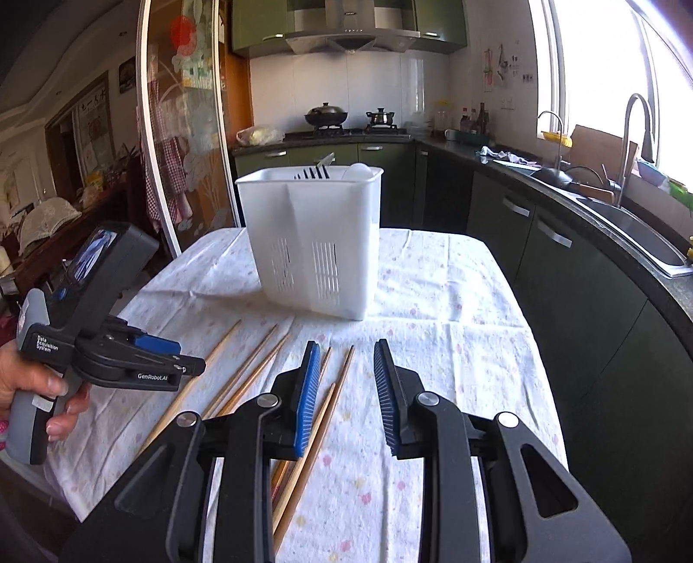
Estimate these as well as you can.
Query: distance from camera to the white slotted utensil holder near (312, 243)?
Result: Looking through the camera, the white slotted utensil holder near (312, 243) is about 10.1 inches away.
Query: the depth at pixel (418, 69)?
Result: Along the camera's viewing axis, pixel (418, 69) is 66.1 inches out.
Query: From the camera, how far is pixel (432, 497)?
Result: In this image, the depth of pixel (432, 497) is roughly 1.7 inches.
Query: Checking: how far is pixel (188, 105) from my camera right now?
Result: Pixel (188, 105) appears at a camera distance of 40.2 inches.
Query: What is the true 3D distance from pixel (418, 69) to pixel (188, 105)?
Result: In the real scene, pixel (418, 69) and pixel (188, 105) are separated by 73.0 inches, point to point.
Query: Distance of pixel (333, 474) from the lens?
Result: The picture puts pixel (333, 474) at a depth of 6.5 inches.
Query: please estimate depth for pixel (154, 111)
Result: The range from the camera to pixel (154, 111) is 30.2 inches.
